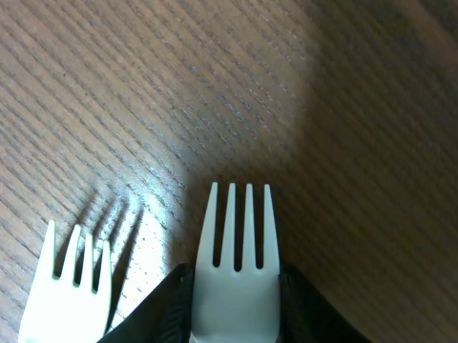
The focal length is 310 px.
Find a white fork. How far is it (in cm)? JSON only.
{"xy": [65, 314], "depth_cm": 9.5}
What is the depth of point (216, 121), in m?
0.092
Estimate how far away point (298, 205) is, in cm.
9.4
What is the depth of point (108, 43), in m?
0.090
